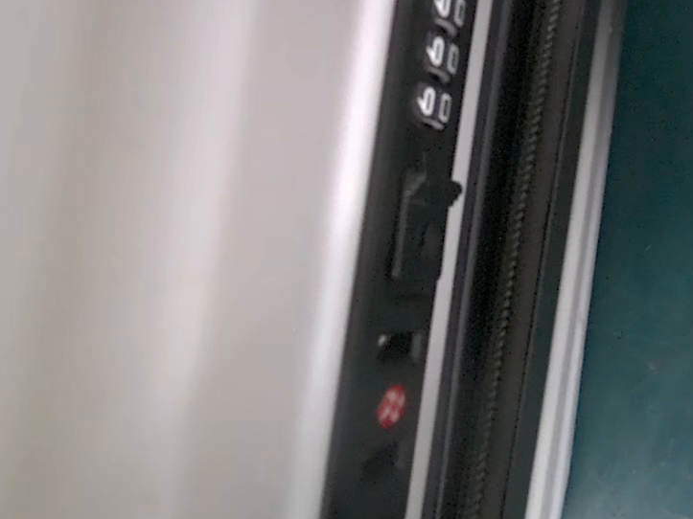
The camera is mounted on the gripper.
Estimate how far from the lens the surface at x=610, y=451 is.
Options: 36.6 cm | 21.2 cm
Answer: 21.2 cm
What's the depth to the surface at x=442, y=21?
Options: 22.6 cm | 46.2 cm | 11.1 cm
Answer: 11.1 cm
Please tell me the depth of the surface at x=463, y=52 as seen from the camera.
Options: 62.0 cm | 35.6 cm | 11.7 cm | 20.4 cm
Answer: 11.7 cm
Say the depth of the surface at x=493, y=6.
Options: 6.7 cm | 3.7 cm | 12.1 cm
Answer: 12.1 cm
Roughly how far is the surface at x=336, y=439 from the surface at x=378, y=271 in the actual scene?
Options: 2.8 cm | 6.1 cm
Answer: 2.8 cm
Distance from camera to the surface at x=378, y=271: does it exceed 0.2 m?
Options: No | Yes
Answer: No
